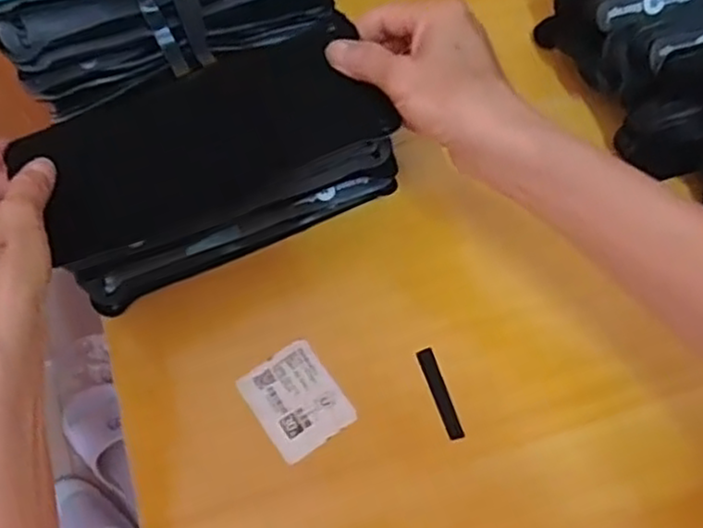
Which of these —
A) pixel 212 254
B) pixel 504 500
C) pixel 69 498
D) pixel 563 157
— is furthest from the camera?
pixel 69 498

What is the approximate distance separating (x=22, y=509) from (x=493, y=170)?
249 mm

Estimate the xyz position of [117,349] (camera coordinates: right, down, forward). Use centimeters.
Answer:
(-16.8, 6.2, 49.7)

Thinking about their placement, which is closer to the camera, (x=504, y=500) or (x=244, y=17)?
(x=244, y=17)

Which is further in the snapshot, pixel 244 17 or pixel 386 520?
pixel 386 520

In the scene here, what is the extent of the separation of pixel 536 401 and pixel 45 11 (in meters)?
0.410

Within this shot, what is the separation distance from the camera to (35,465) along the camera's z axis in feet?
0.904

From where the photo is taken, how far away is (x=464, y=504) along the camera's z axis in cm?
52.0

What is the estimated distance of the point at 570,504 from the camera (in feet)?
1.622

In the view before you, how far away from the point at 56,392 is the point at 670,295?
75.7cm

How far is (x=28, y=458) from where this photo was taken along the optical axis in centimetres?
27.2

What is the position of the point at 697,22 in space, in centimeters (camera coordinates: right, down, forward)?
(20.6, -14.4, 43.3)

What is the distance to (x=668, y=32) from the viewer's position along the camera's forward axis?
1.427 feet

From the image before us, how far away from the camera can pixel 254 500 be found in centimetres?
51.7

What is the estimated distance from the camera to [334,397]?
415mm

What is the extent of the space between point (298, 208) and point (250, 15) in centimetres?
13.2

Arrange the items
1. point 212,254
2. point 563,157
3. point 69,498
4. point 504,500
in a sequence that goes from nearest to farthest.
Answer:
1. point 563,157
2. point 212,254
3. point 504,500
4. point 69,498

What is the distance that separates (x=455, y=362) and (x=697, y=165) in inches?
8.27

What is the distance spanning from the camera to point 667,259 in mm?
315

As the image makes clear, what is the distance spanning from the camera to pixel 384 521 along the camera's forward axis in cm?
52.3

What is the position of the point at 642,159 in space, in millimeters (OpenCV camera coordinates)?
(185, -66, 460)

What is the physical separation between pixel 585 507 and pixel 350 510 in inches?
6.52

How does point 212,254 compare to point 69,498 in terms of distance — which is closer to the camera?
point 212,254
